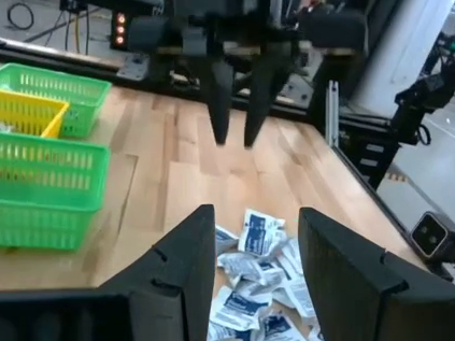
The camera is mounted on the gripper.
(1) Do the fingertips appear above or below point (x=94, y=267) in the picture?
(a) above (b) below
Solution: (a) above
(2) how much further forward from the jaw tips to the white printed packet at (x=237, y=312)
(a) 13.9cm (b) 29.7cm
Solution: (a) 13.9cm
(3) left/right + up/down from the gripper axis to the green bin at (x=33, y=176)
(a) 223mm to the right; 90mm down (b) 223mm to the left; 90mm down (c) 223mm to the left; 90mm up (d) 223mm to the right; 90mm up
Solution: (b) 223mm to the left; 90mm down
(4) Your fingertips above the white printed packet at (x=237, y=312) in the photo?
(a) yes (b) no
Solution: (a) yes
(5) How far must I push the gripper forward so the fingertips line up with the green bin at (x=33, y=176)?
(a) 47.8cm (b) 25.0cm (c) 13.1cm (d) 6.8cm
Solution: (b) 25.0cm
